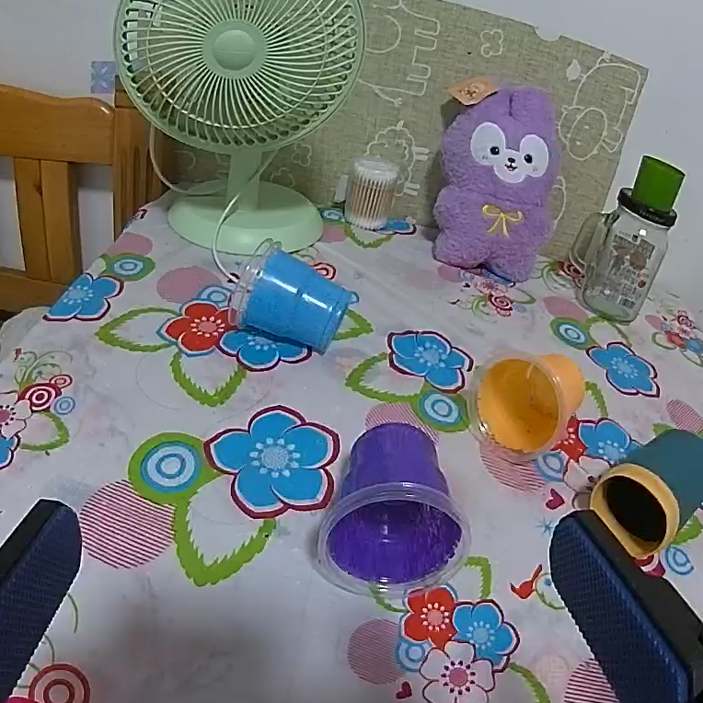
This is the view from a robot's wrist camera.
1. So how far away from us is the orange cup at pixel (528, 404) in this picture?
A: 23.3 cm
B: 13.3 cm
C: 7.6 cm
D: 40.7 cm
D
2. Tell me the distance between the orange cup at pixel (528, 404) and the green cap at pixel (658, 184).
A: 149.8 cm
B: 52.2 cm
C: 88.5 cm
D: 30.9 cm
D
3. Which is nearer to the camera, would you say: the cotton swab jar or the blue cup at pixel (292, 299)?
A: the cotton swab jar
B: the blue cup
B
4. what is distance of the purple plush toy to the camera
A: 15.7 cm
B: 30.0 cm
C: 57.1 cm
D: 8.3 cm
C
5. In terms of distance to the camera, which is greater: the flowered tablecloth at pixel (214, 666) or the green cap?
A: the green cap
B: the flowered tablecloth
A
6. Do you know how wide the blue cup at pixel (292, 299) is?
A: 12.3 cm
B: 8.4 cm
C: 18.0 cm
B
